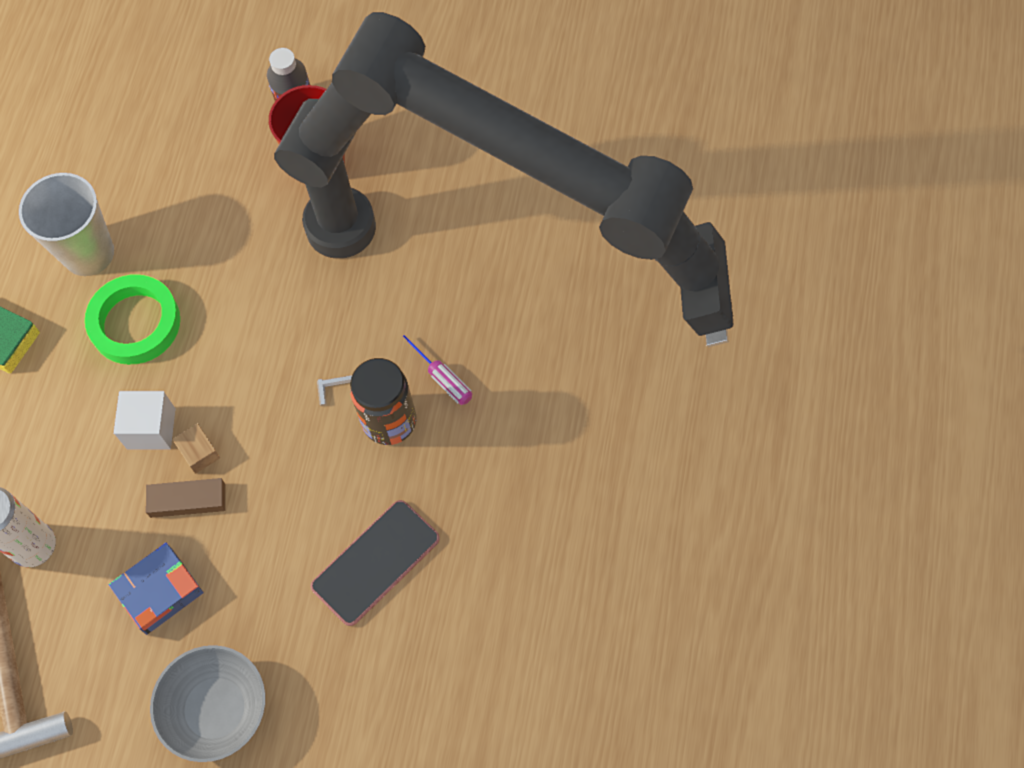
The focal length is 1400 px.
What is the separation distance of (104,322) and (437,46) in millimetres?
557

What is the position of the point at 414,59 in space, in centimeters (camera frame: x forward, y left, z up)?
(132.2, 9.2, 30.7)

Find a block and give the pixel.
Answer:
(185,497)

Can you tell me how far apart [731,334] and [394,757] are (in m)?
0.619

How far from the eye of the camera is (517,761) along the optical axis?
146.7 centimetres

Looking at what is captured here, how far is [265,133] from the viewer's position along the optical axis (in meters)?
1.787

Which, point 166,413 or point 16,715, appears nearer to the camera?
point 16,715

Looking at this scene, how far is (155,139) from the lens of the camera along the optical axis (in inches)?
70.45

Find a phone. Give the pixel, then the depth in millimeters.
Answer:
(375, 562), 1550 millimeters

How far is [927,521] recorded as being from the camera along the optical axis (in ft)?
5.094

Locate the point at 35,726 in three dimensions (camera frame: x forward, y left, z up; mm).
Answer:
(1475, 503, -361)

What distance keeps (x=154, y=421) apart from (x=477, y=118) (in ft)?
1.790

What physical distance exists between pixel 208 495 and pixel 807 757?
2.335 feet

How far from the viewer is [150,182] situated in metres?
1.764

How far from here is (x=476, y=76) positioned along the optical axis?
5.934ft

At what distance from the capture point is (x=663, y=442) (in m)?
1.601

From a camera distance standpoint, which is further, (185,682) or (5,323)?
(5,323)

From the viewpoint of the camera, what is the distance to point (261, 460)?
161.1cm
